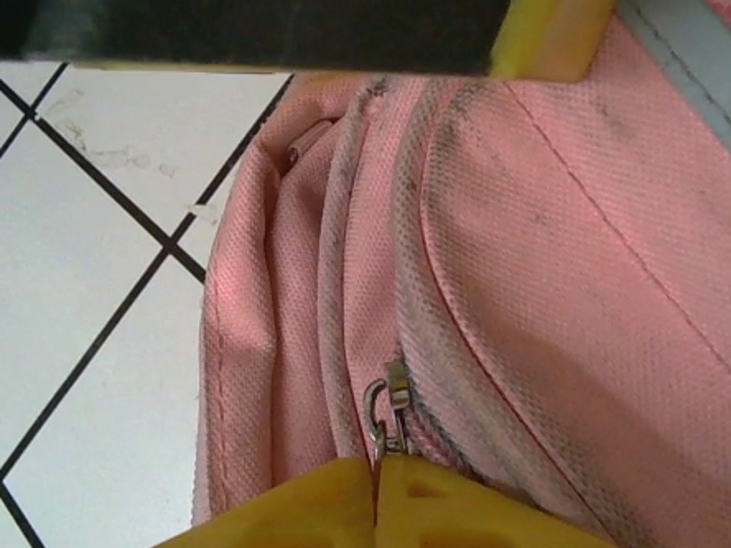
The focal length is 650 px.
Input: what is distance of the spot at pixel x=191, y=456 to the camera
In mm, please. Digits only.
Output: 192
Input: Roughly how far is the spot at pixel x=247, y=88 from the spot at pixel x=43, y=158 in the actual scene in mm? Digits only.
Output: 92
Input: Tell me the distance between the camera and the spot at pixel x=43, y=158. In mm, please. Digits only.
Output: 247
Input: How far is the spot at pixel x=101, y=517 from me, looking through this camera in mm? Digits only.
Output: 200
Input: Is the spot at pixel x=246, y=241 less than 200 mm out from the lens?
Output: yep
